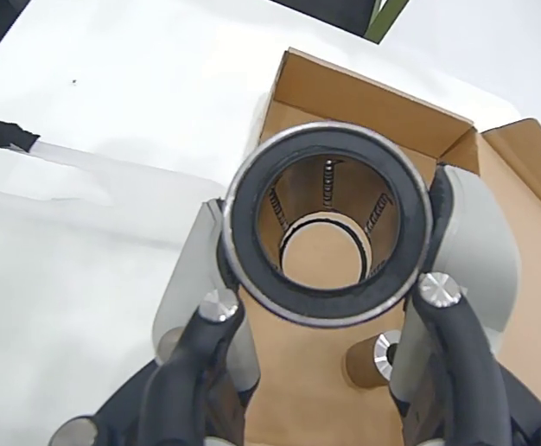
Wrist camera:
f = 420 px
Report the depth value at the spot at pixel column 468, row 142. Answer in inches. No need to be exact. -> 16
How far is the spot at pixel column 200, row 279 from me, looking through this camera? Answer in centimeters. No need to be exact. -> 10
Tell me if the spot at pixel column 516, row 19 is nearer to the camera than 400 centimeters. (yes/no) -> Yes.
